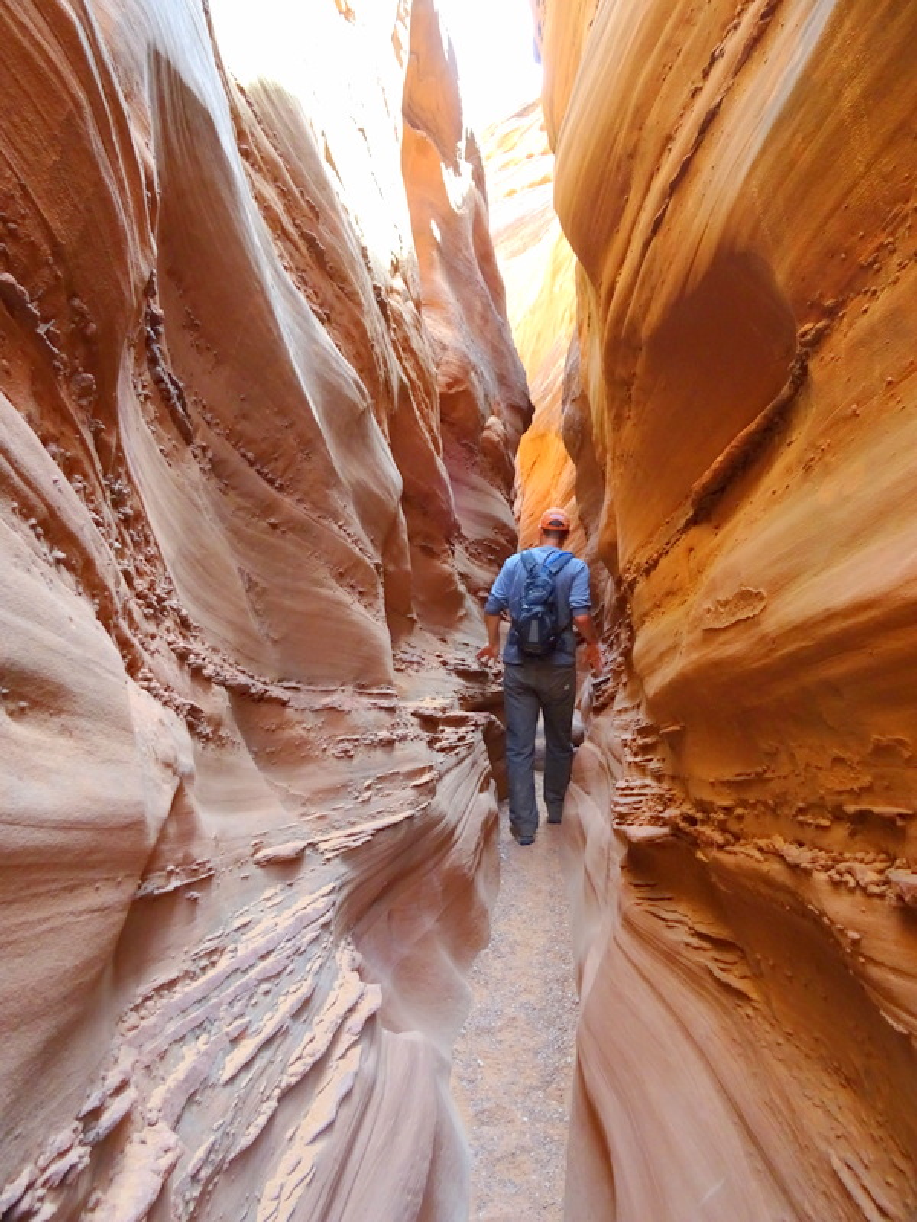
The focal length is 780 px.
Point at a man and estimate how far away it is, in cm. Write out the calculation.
Location: (540, 674)
Edge pixels: (531, 842), (549, 509)
Size in pixels = sqrt((549 - 531)**2 + (842 - 509)**2) = 333 px
True size ~ 180.6 cm
Depth = focal length * true size / size in pixels = 780 * 180.6 / 333 = 423.0 cm
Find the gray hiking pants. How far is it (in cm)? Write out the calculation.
Location: (521, 738)
Edge pixels: (532, 834), (541, 662)
Size in pixels = sqrt((541 - 532)**2 + (834 - 662)**2) = 172 px
True size ~ 93.8 cm
Depth = focal length * true size / size in pixels = 780 * 93.8 / 172 = 425.4 cm
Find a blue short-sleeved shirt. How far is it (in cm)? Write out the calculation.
Location: (566, 602)
Edge pixels: (540, 547), (546, 660)
Size in pixels = sqrt((546 - 540)**2 + (660 - 547)**2) = 113 px
True size ~ 61.0 cm
Depth = focal length * true size / size in pixels = 780 * 61.0 / 113 = 421.1 cm
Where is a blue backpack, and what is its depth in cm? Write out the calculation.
Location: (540, 607)
Edge pixels: (534, 657), (544, 559)
Size in pixels = sqrt((544 - 534)**2 + (657 - 559)**2) = 99 px
True size ~ 51.6 cm
Depth = focal length * true size / size in pixels = 780 * 51.6 / 99 = 406.5 cm
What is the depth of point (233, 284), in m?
2.481
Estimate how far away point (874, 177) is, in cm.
179.0
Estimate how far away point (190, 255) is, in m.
2.397
